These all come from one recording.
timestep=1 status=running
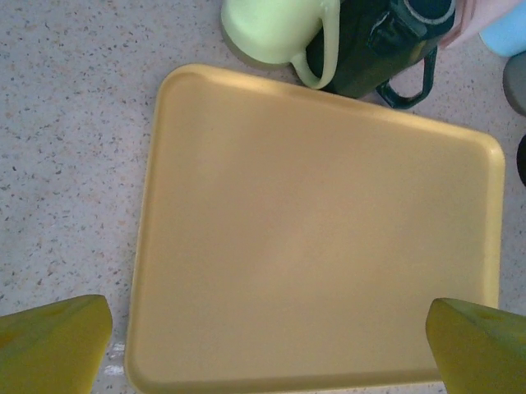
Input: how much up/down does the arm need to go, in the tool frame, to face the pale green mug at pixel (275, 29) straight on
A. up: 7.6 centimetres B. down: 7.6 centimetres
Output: A
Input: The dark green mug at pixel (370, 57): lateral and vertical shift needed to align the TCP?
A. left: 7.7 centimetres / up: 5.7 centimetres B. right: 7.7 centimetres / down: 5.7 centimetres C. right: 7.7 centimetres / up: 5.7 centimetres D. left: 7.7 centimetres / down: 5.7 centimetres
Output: C
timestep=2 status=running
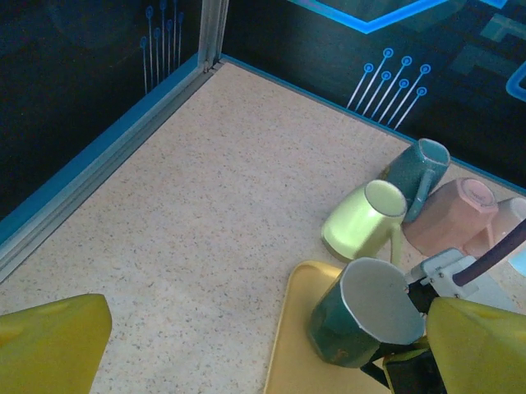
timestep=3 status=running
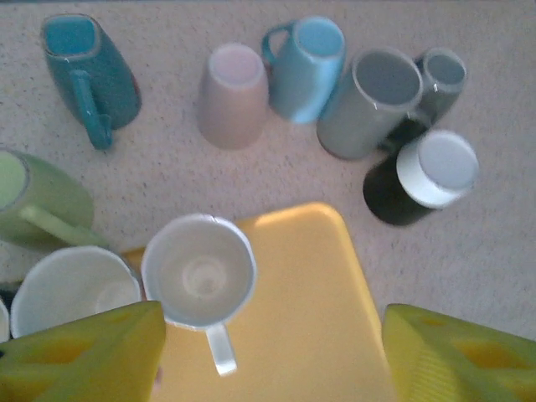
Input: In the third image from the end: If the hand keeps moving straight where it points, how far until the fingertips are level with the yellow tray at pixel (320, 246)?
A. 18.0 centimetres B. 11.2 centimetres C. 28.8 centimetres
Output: A
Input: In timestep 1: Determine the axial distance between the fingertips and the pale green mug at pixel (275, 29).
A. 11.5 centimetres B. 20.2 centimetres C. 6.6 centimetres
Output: B
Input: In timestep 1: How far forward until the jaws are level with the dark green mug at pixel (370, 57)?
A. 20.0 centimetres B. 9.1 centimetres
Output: A
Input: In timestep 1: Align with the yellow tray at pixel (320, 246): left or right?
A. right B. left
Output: A
